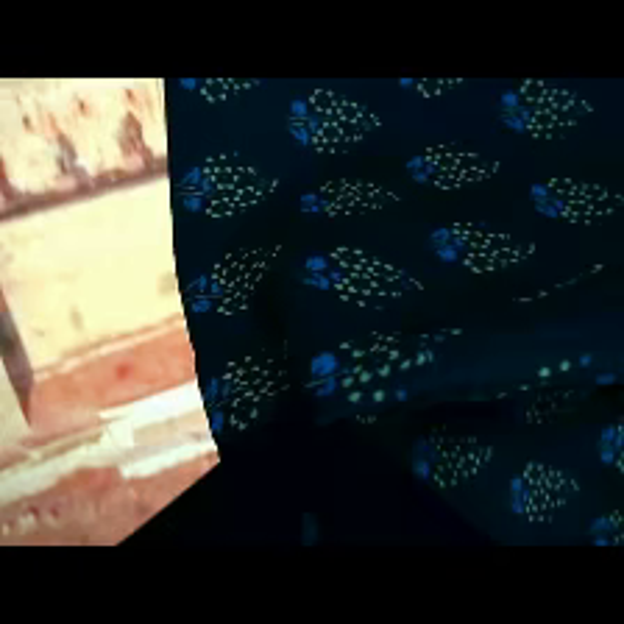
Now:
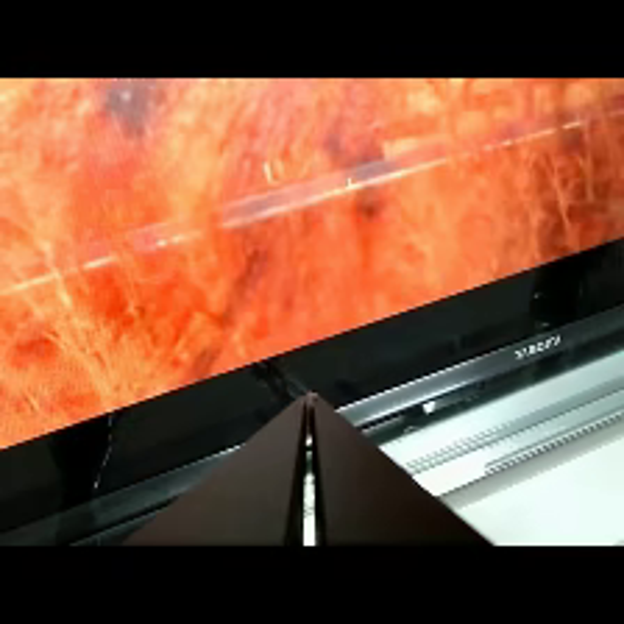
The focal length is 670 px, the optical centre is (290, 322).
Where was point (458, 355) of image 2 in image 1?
out of view
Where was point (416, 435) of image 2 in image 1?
out of view
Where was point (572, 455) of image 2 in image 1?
out of view
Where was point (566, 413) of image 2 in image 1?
out of view
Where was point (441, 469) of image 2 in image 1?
out of view
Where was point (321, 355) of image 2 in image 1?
out of view
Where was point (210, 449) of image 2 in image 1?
out of view
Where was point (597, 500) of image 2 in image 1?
out of view
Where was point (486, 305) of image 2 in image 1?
out of view
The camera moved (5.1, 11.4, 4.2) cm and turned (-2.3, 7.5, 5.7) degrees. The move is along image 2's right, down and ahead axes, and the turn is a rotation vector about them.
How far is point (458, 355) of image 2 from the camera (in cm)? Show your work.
In image 1: out of view, so can't triangulate
Depth ≈ 31.9 cm
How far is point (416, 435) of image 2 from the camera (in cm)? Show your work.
In image 1: out of view, so can't triangulate
Depth ≈ 32.0 cm
